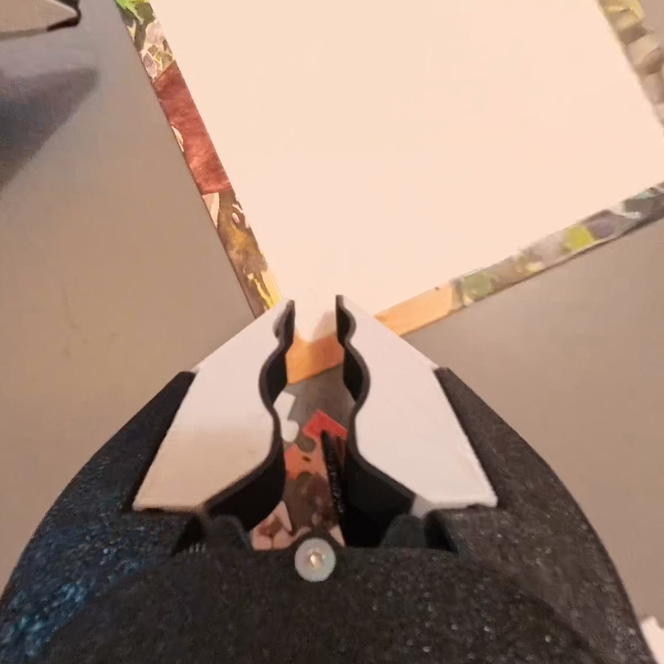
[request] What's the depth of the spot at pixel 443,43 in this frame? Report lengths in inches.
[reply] 6.7 inches
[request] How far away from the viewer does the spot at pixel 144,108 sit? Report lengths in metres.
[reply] 0.177 metres
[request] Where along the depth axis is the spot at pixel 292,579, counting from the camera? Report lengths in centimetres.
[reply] 4.9 centimetres
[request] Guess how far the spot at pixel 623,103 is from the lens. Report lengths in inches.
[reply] 6.5 inches
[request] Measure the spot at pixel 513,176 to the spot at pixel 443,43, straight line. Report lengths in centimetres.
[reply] 7.3 centimetres
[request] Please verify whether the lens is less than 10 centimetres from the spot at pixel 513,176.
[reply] No
